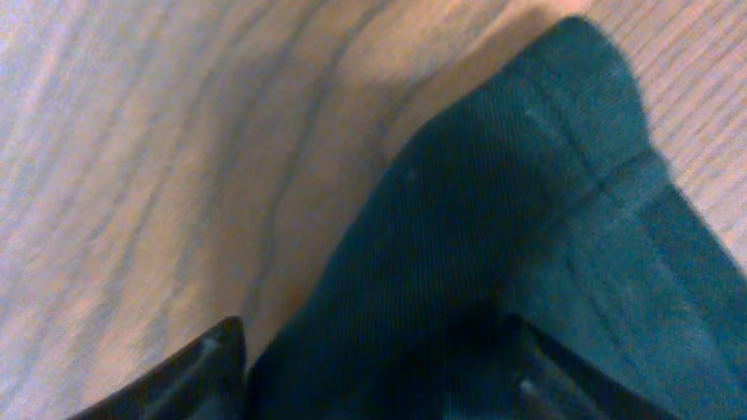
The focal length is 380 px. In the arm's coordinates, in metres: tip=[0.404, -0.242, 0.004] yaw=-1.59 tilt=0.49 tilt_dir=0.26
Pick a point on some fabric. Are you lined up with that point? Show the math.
Fabric: at (528, 219)
Where the gripper would land: (374, 336)
Offset right in the image ≈ 0.041 m
Offset up in the image ≈ 0.033 m
Image right, in the arm's axes = (cos(yaw), sin(yaw)) = (cos(-1.59), sin(-1.59)) = (-0.019, -1.000)
Image up, in the arm's axes = (-sin(yaw), cos(yaw)) = (1.000, -0.019)
Move = offset right × image right + offset up × image up = 0.041 × (-0.019, -1.000) + 0.033 × (1.000, -0.019) = (0.032, -0.042) m
Target = tip + move = (0.404, -0.242) + (0.032, -0.042) = (0.436, -0.284) m
Distance to move = √(0.032² + (-0.042)²) = 0.053 m
Lined up (within 0.02 m)? 0.053 ≥ 0.02, so no
